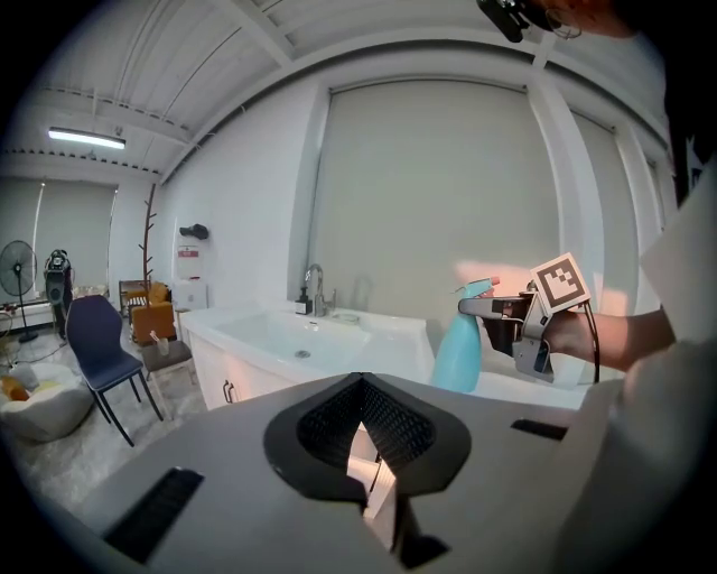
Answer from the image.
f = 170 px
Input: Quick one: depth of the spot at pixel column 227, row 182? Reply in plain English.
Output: 1.160 m or so.
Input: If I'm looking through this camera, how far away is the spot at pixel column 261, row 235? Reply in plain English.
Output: Somewhere near 1.016 m.
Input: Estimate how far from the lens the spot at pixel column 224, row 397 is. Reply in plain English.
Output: 0.523 m, roughly.
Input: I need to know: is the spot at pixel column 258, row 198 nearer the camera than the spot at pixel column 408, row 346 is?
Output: No.
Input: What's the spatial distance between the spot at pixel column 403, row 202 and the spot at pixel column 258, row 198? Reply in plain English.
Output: The distance is about 0.992 m.
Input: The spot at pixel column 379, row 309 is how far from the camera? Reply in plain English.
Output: I'd say 0.963 m.
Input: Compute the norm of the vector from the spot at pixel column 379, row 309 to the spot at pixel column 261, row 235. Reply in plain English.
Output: About 0.904 m, straight-line.
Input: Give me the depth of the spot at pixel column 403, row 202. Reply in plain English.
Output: The spot at pixel column 403, row 202 sits about 0.894 m away.
